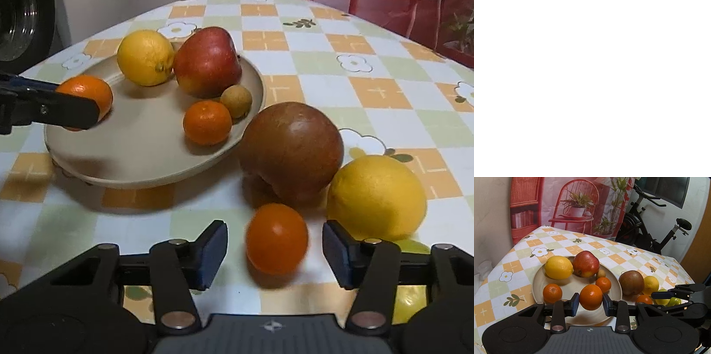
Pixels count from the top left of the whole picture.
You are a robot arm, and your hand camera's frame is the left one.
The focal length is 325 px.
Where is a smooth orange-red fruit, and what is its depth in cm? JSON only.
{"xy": [277, 237], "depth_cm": 13.6}
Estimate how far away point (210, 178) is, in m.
0.23
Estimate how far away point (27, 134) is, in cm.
25.1
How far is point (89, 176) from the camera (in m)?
0.21
